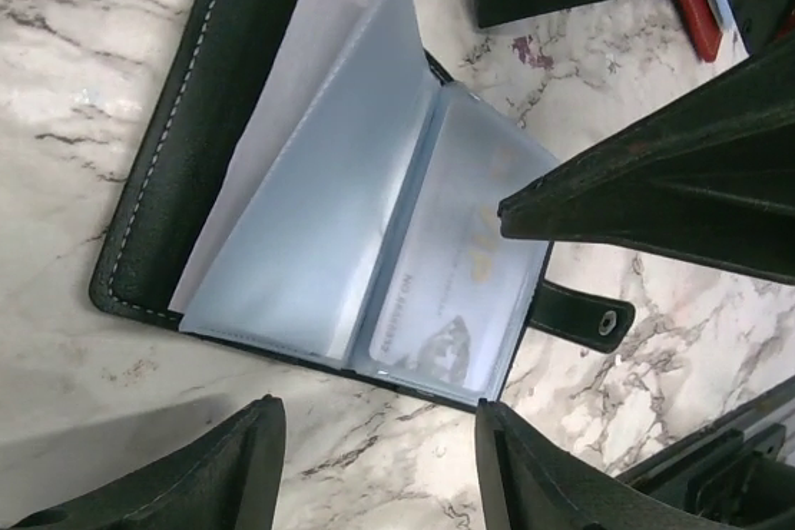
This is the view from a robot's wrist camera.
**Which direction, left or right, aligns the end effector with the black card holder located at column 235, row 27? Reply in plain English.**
Should be left.

